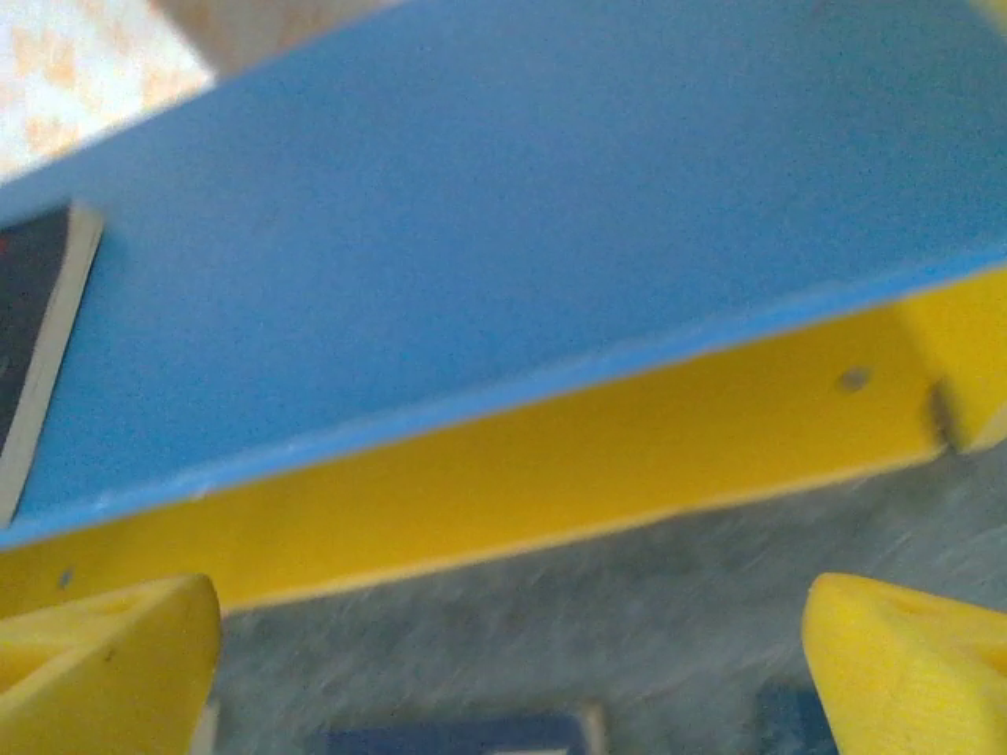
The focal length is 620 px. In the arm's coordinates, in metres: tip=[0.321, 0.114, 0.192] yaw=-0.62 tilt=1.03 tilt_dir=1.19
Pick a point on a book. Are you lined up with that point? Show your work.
Book: at (571, 732)
Where the gripper would land if it went straight down: (675, 680)
Offset right in the picture ~ -0.039 m
Offset up in the picture ~ -0.017 m
Picture right, in the arm's axes = (cos(yaw), sin(yaw)) = (cos(-0.62), sin(-0.62)) = (0.814, -0.581)
Picture up, in the arm's axes = (-sin(yaw), cos(yaw)) = (0.581, 0.814)
Move = offset right * picture right + offset up * picture up = -0.039 * (0.814, -0.581) + (-0.017) * (0.581, 0.814) = (-0.042, 0.009) m
New position = tip + move = (0.321, 0.114) + (-0.042, 0.009) = (0.279, 0.123) m
Length of the move = sqrt((-0.042)**2 + 0.009**2) = 0.043 m
Lined up (within 0.02 m)? 0.043 >= 0.02, so no
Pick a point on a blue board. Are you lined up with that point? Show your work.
Blue board: at (469, 208)
Where the gripper would land if it went straight down: (675, 680)
Offset right in the picture ~ -0.023 m
Offset up in the picture ~ 0.116 m
Picture right, in the arm's axes = (cos(yaw), sin(yaw)) = (cos(-0.62), sin(-0.62)) = (0.814, -0.581)
Picture up, in the arm's axes = (-sin(yaw), cos(yaw)) = (0.581, 0.814)
Move = offset right * picture right + offset up * picture up = -0.023 * (0.814, -0.581) + 0.116 * (0.581, 0.814) = (0.049, 0.108) m
New position = tip + move = (0.321, 0.114) + (0.049, 0.108) = (0.370, 0.222) m
Length of the move = sqrt(0.049**2 + 0.108**2) = 0.119 m
Lined up (within 0.02 m)? 0.119 >= 0.02, so no
